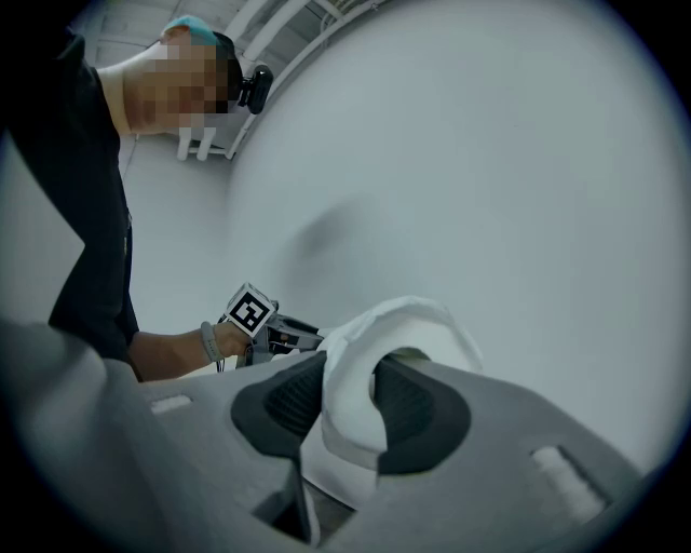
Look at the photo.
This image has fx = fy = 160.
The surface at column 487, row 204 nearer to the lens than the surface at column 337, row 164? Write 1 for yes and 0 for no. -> 1
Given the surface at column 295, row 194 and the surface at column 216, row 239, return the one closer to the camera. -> the surface at column 295, row 194
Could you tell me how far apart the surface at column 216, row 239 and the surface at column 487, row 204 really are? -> 1.61m
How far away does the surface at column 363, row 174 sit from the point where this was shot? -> 0.36m
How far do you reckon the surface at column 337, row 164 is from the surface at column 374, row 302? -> 0.39m
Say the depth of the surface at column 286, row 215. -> 0.56m
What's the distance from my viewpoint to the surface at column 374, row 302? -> 0.34m
